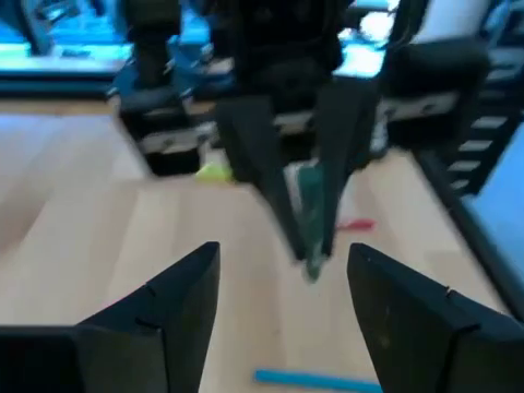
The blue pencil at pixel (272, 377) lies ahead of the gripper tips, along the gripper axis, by 9 centimeters.
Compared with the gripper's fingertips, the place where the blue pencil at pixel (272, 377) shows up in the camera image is lower.
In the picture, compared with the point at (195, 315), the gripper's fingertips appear higher.
